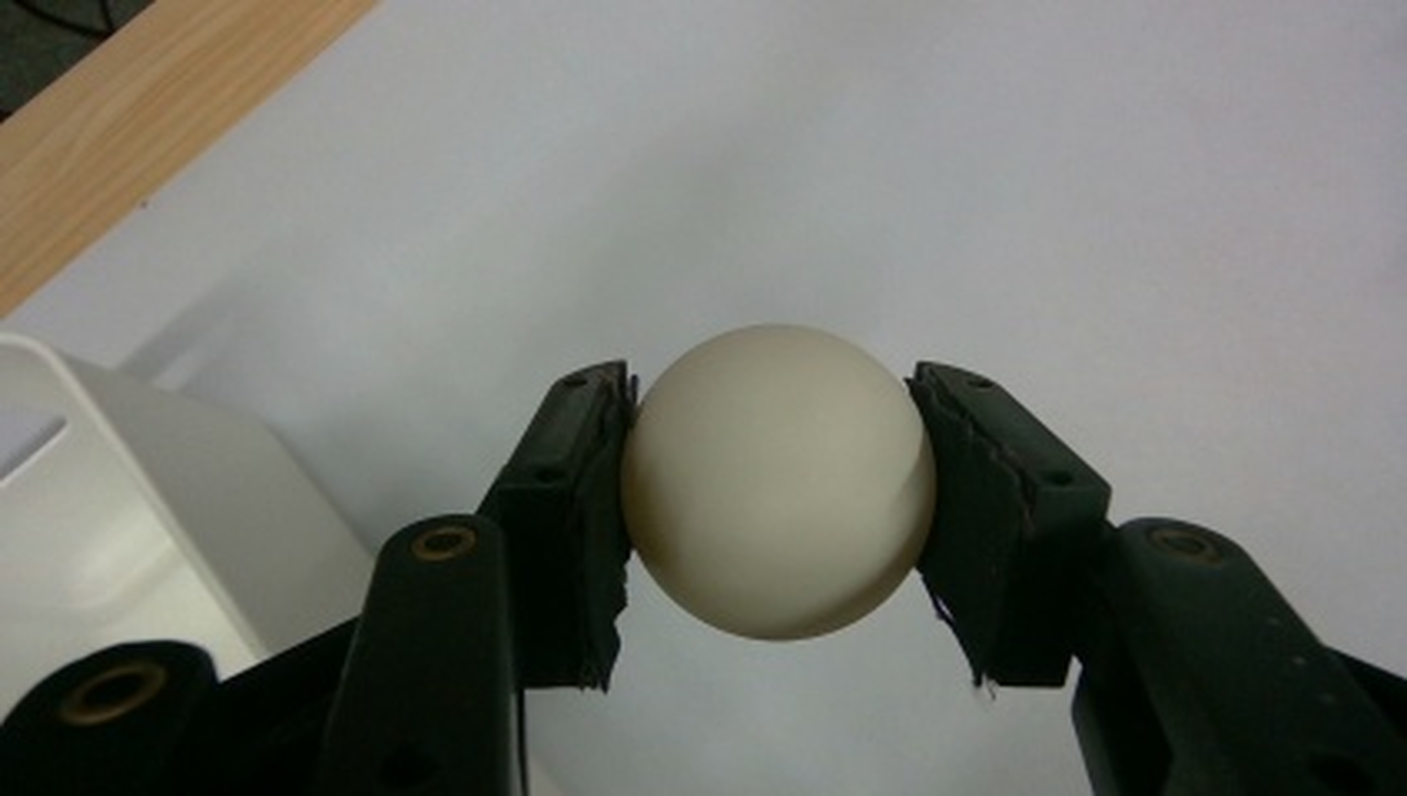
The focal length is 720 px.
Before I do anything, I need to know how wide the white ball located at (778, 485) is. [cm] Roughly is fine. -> 4
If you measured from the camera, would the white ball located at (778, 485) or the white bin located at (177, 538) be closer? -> white ball
